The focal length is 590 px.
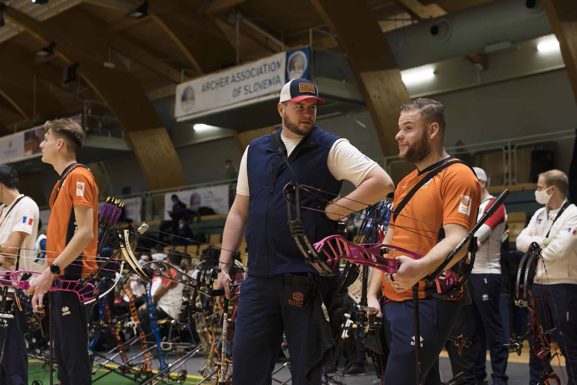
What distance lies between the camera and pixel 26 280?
3645mm

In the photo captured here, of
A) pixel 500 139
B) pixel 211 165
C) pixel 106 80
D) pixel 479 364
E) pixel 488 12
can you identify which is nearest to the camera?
pixel 479 364

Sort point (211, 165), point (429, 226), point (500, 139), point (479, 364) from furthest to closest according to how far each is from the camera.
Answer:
point (211, 165) > point (500, 139) > point (479, 364) > point (429, 226)

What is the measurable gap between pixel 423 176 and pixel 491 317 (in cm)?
281

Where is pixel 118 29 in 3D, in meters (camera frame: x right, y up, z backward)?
(-4.74, 4.54, -16.31)

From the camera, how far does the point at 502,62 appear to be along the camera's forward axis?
13703mm

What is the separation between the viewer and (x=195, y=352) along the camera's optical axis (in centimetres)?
495

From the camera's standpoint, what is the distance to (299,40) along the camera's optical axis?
619 inches

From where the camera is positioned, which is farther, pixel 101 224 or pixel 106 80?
pixel 106 80

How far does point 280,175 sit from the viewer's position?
265cm

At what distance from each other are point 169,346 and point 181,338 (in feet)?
10.6

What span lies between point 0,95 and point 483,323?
69.1ft

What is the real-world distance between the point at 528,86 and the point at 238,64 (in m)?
6.73

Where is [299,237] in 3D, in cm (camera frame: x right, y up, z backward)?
(4, -16, -205)

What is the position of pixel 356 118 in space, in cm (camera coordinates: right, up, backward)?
(182, 201, -1581)

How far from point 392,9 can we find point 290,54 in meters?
3.73

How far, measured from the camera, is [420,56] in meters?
12.5

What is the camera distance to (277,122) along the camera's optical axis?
596 inches

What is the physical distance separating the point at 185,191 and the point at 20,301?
1085 cm

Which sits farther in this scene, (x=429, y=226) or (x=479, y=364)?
(x=479, y=364)

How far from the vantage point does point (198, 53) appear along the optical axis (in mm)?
15430

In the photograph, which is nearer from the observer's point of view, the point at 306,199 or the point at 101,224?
the point at 306,199

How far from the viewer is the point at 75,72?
1602cm
